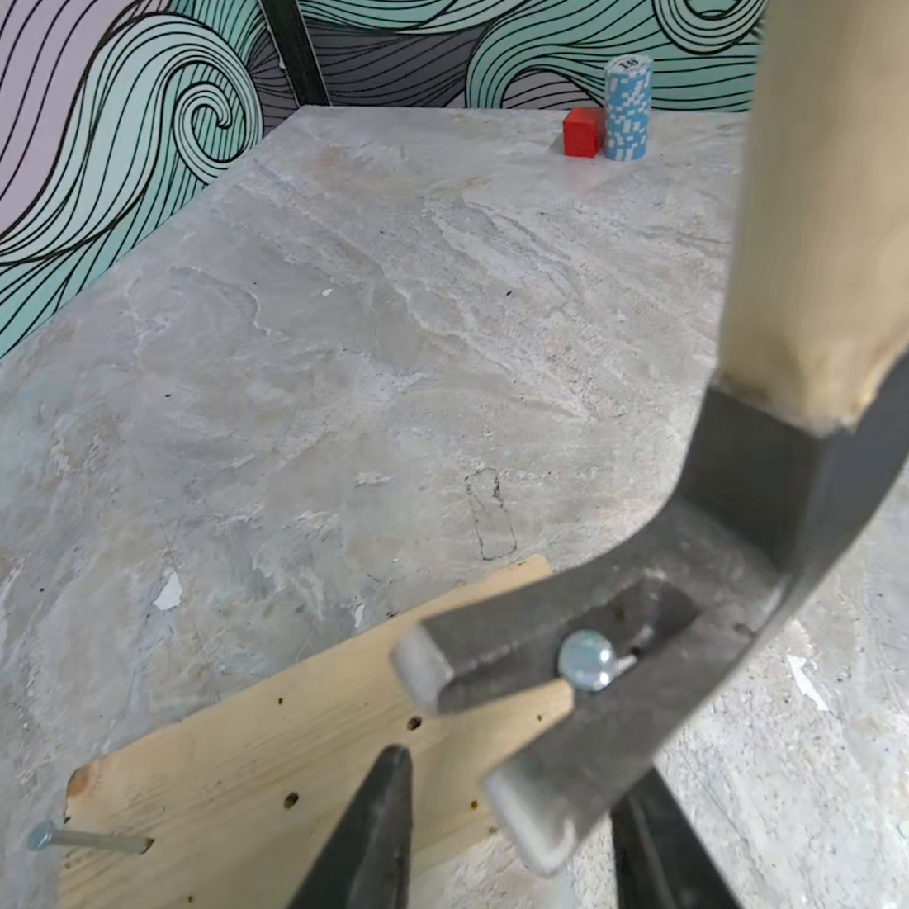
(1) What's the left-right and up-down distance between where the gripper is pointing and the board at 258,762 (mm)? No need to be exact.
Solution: Left 95mm, down 107mm.
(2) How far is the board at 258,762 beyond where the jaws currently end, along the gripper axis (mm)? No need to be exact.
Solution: 74mm.
